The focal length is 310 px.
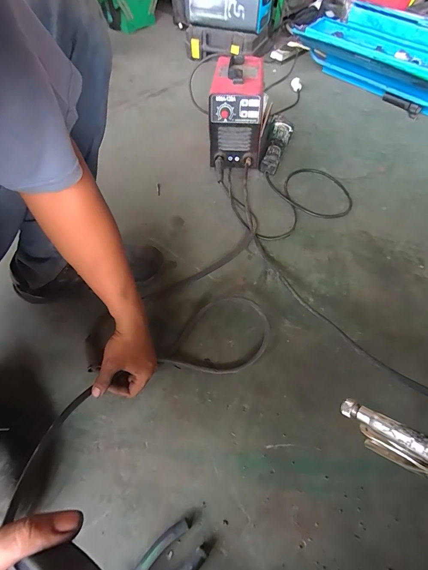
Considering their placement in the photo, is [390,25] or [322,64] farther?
[322,64]

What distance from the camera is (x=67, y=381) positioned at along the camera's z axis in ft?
1.752

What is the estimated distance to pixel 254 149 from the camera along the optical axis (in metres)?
0.839

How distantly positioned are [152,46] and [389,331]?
1703 mm

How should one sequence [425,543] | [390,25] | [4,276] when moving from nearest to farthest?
[425,543], [4,276], [390,25]

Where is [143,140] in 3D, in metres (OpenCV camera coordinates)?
(-0.232, -0.476, 1.020)

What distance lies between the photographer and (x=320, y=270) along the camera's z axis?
68.6 cm

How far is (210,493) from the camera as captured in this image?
1.452 feet

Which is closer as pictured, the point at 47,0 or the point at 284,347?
the point at 47,0

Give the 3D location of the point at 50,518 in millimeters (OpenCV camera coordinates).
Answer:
(-107, 153, 203)

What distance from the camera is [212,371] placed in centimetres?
54.1

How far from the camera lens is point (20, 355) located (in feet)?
1.880

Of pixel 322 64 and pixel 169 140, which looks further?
pixel 322 64

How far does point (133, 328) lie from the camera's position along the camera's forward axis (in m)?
0.453

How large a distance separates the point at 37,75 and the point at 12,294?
0.512 m

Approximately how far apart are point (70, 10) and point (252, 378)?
1.812 feet

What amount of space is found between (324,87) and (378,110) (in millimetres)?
253

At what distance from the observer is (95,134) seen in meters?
0.451

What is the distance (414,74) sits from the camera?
88.9cm

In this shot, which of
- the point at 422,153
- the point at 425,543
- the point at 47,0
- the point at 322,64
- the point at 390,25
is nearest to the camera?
the point at 47,0

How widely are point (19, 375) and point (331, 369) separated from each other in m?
0.554

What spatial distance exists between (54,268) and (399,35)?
52.82 inches

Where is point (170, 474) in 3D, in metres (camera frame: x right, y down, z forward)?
(-0.063, 0.279, 0.457)
